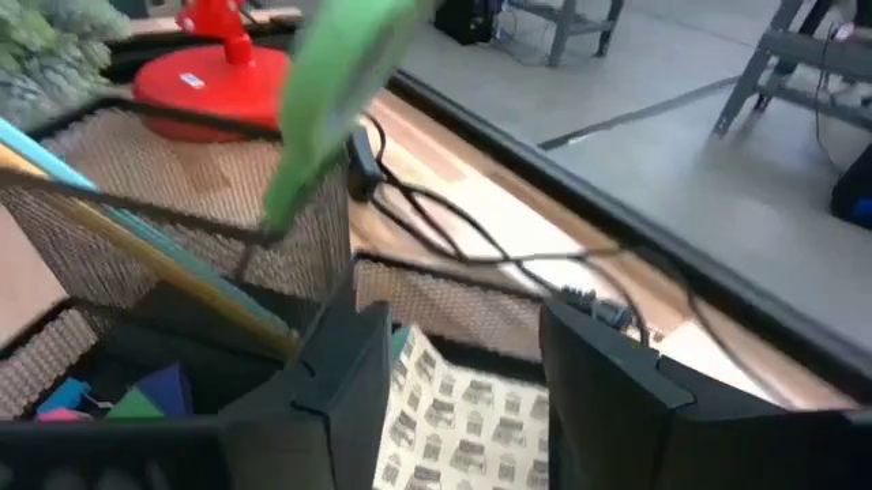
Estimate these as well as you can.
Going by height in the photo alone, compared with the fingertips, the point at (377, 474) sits lower.
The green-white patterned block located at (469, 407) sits 18.2 centimetres from the camera.
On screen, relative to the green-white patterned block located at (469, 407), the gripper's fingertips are higher.
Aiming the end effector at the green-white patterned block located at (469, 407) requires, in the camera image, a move down.
